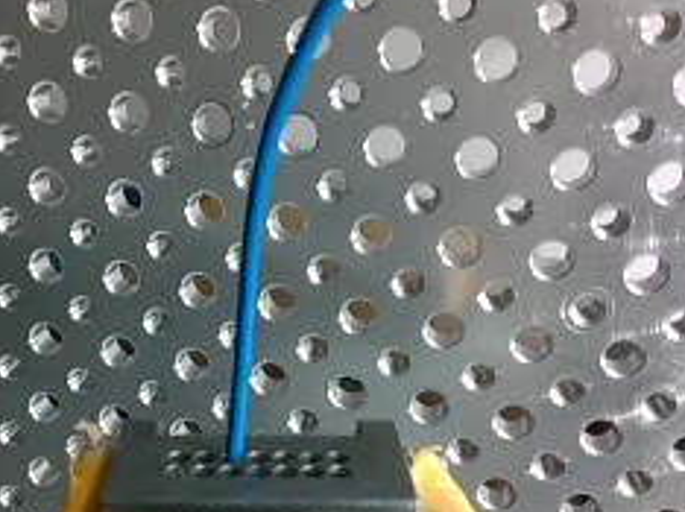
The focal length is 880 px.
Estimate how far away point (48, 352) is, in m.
0.234
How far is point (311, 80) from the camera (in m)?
0.195
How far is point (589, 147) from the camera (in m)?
0.188
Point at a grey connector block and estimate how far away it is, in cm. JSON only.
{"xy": [302, 510], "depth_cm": 11.2}
